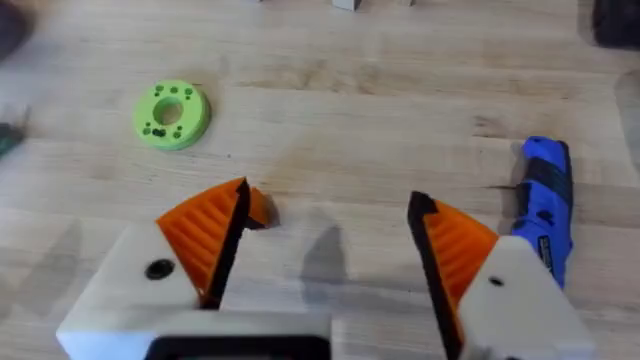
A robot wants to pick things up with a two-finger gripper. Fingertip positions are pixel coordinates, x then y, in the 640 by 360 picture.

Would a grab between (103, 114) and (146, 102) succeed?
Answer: No

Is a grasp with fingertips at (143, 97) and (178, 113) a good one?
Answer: Yes

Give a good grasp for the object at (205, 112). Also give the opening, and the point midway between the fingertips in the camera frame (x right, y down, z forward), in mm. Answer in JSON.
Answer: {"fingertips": [[131, 131], [174, 116]], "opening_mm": 57, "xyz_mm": [-212, -63, 454]}

